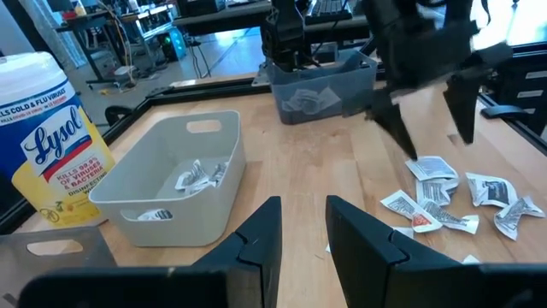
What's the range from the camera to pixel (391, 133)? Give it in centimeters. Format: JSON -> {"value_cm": 33.0}
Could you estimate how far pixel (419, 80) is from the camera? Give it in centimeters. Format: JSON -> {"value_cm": 29.6}
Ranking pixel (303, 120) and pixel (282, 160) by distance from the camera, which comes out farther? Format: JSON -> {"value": "pixel (303, 120)"}
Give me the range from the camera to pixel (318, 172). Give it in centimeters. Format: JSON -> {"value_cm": 39.4}
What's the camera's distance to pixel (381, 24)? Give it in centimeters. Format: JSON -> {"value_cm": 31.0}
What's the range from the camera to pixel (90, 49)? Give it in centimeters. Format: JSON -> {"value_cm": 400.2}
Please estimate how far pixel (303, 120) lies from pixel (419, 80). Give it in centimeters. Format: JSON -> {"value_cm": 24.6}
